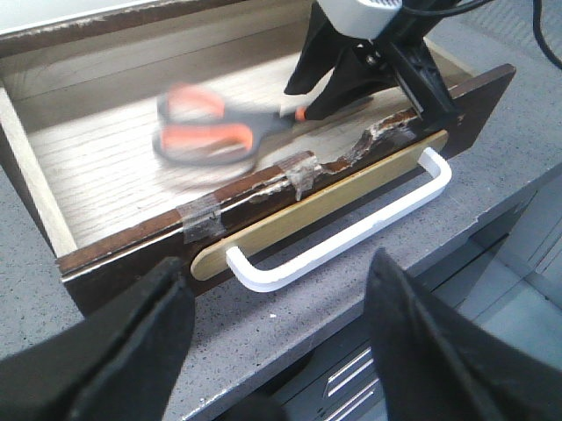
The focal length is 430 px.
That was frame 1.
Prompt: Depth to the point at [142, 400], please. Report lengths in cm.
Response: 8.7 centimeters

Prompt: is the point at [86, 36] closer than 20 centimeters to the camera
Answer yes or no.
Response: no

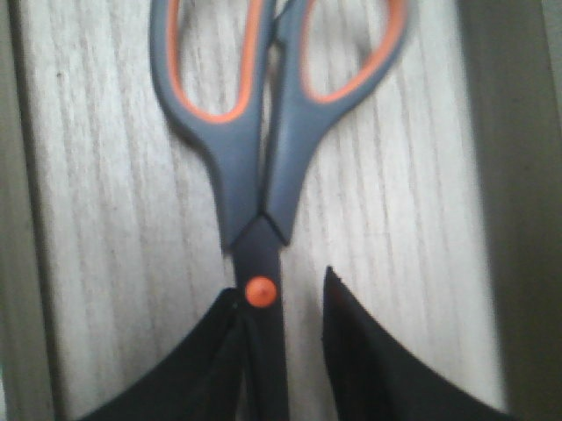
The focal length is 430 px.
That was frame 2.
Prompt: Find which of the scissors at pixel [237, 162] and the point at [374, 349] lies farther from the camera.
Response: the scissors at pixel [237, 162]

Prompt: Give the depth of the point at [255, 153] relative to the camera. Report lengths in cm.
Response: 14.8 centimeters

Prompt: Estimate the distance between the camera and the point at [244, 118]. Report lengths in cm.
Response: 14.8 centimeters

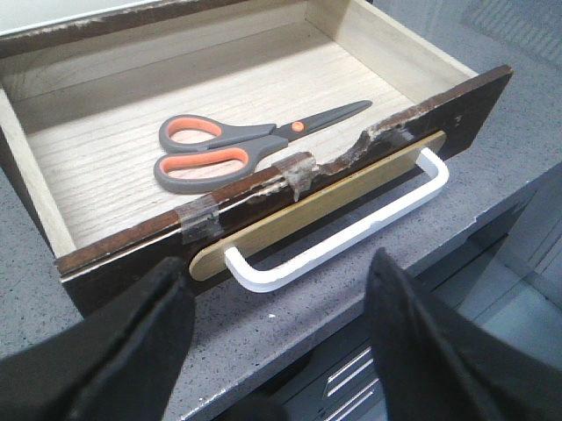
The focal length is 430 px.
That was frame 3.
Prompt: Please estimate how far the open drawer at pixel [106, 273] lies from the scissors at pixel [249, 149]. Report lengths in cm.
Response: 16.0 centimeters

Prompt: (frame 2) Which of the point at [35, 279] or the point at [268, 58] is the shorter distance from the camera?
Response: the point at [35, 279]

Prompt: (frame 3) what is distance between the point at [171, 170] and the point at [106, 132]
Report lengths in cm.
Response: 7.2 centimeters

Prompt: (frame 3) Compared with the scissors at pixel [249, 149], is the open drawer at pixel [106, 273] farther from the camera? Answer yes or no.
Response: no

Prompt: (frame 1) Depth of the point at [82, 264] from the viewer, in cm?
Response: 18.2 centimeters

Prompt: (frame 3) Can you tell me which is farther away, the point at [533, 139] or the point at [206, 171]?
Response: the point at [533, 139]

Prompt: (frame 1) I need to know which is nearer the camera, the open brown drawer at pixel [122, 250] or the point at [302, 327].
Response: the open brown drawer at pixel [122, 250]

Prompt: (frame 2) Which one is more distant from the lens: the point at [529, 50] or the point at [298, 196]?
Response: the point at [529, 50]

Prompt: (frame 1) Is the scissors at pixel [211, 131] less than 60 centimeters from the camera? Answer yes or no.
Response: yes

